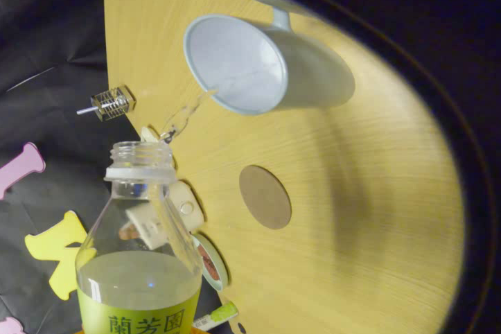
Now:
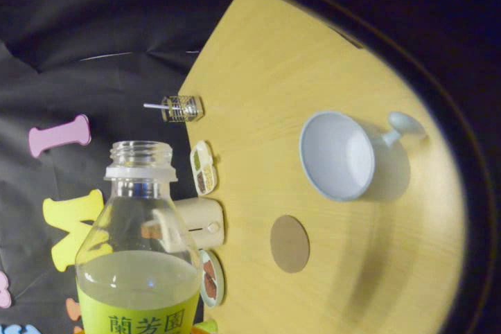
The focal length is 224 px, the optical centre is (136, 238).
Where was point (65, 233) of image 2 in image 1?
[56, 263]
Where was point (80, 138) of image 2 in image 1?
[36, 167]
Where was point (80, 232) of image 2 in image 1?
[69, 257]
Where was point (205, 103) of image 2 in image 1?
[131, 89]
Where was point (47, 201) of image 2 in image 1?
[28, 238]
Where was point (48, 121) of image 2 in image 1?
[0, 160]
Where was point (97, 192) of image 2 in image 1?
[71, 213]
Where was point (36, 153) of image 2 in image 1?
[0, 195]
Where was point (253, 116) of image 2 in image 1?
[172, 83]
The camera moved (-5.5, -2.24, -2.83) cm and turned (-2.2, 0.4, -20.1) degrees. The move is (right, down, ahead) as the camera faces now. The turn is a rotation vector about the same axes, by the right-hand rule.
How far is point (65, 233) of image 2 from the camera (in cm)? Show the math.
Same point in image 1: (56, 263)
Lens distortion: too large to triangulate
Depth ≈ 90.2 cm
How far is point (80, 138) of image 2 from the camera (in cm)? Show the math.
Same point in image 1: (36, 167)
Lens distortion: too large to triangulate
Depth ≈ 80.4 cm
